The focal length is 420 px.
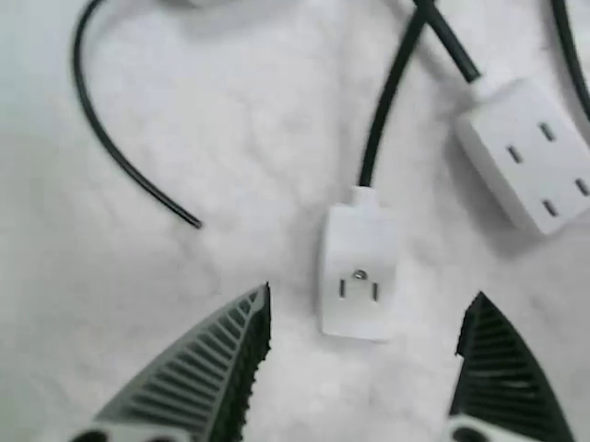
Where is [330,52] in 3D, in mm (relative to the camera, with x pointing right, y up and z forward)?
(14, 51, 133)

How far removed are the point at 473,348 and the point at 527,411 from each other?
1.8 centimetres

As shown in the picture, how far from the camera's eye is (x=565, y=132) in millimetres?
119

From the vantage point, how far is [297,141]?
14.1cm

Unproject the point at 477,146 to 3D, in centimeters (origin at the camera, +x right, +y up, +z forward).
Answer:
(5.6, 2.0, 12.4)

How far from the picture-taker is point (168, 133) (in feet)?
0.475

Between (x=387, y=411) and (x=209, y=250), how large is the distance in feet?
0.318

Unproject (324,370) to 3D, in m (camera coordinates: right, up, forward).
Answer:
(0.015, -0.062, 0.168)

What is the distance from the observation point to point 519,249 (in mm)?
149

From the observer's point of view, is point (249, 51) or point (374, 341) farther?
point (374, 341)

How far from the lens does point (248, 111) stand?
14.0 centimetres

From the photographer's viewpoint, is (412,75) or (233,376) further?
(412,75)

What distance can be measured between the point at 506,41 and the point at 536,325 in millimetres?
102

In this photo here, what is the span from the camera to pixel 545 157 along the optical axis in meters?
0.120

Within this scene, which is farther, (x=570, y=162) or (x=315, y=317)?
(x=315, y=317)

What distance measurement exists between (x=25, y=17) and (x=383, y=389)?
188 millimetres

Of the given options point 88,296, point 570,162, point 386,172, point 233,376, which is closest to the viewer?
point 233,376

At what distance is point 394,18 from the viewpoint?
0.129 m

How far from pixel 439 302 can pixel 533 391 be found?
7.2 centimetres

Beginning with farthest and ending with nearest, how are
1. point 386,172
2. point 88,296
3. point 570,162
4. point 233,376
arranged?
point 88,296 > point 386,172 > point 570,162 > point 233,376

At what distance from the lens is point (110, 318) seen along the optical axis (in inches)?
6.74

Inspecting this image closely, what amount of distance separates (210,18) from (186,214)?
6.6 centimetres

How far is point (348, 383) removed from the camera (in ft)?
0.553
